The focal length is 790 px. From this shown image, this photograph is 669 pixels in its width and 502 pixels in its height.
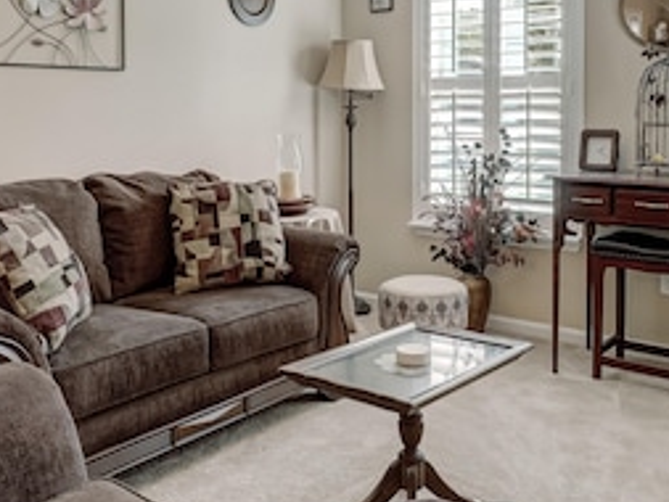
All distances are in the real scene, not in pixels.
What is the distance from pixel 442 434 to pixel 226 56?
2.27 meters

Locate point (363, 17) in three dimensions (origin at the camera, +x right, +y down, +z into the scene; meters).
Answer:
(0.19, -1.49, 4.82)

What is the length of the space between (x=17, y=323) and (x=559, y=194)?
2487 mm

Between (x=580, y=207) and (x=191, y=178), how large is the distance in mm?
1846

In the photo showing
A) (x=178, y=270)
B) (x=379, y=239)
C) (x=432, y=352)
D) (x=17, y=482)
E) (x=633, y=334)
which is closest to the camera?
(x=17, y=482)

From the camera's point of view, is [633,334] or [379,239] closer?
[633,334]

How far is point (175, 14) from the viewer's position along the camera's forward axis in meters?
3.90

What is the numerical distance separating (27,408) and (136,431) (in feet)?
3.38

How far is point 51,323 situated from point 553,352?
7.70ft

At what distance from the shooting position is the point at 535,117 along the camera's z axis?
13.9 feet

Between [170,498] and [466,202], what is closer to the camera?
[170,498]

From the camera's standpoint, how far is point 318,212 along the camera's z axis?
4.12 metres

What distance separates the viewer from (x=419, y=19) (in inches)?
181

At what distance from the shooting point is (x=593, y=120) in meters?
4.05

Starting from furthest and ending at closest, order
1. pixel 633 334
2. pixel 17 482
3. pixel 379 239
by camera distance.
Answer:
pixel 379 239 > pixel 633 334 > pixel 17 482

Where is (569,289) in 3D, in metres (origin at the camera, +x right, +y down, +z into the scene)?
(1.26, 0.18, 4.28)

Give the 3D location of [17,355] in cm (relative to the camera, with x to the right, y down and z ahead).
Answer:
(-93, 29, 240)

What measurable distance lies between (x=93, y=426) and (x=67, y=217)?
37.1 inches

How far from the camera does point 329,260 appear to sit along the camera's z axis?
347 cm

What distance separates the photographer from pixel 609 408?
3460 mm

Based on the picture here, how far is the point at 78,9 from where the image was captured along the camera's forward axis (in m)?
3.44

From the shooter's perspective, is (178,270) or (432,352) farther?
(178,270)

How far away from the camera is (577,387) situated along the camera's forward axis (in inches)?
146
